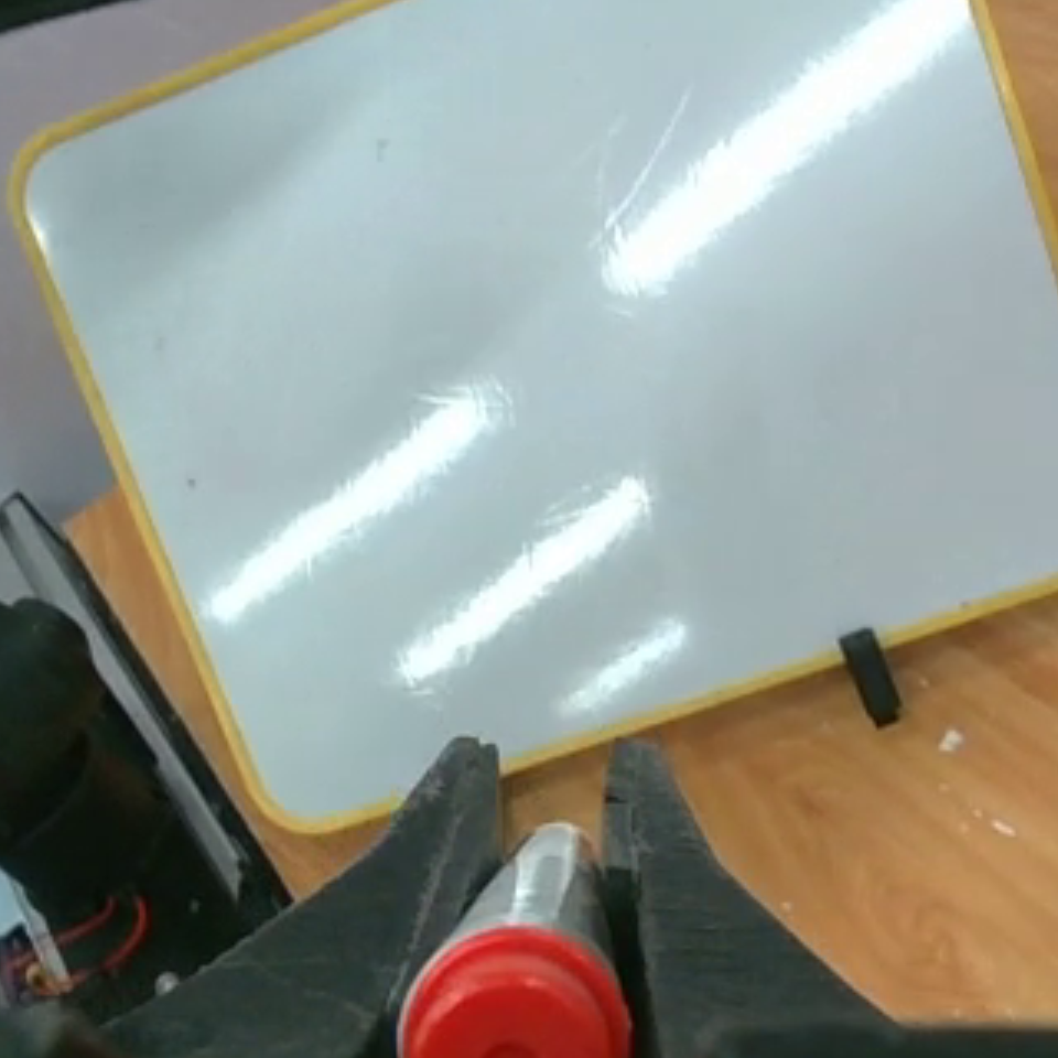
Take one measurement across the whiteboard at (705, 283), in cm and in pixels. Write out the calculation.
True span ≈ 34.6 cm
Edge pixels: (122, 496), (1030, 166)
Span in the image = √((1030 − 122)² + (496 − 166)²) = 966 px
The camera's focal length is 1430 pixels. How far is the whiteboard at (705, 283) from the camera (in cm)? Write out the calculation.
Distance from the camera = focal length × true span / span in the image = 1430 × 34.6 / 966 = 51.2 cm
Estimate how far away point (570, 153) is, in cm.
49.4
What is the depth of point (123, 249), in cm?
51.2
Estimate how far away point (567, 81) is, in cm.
49.0
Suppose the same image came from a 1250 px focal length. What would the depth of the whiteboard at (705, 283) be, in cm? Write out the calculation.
Distance from the camera = focal length × true span / span in the image = 1250 × 34.6 / 966 = 44.8 cm
